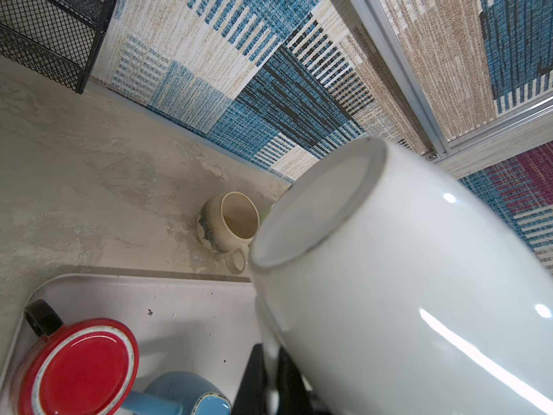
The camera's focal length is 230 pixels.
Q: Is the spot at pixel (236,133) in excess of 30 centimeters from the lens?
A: Yes
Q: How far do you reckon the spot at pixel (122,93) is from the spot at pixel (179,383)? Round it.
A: 42 centimeters
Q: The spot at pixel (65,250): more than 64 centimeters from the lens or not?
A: No
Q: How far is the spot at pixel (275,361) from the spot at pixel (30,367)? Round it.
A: 23 centimeters
